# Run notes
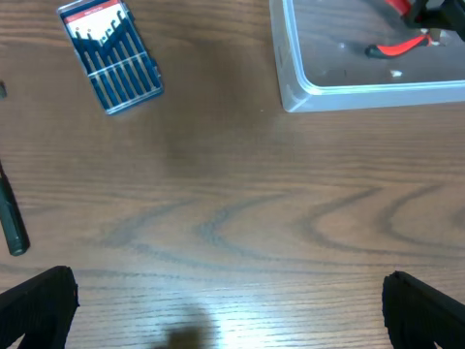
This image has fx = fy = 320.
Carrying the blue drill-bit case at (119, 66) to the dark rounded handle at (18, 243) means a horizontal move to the left in the frame.
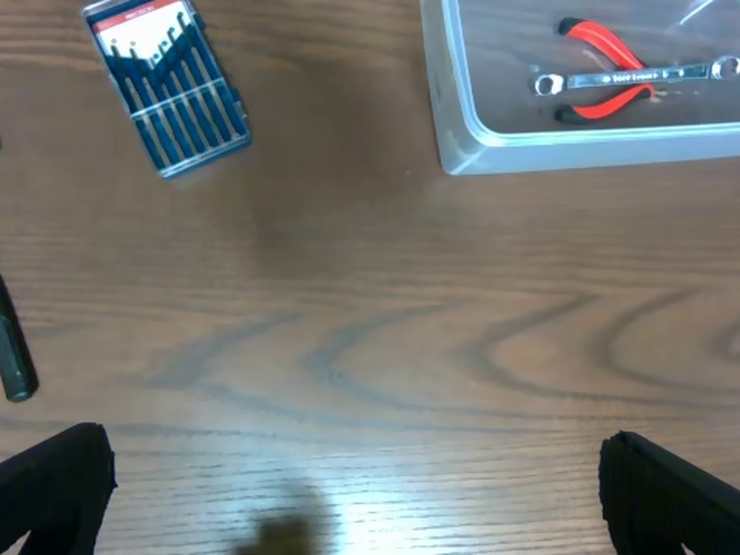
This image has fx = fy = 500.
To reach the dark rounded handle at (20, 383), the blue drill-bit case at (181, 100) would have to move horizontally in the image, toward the left.
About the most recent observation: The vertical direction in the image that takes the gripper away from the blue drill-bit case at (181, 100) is down.
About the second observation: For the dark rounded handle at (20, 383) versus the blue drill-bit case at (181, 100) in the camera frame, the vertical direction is down.
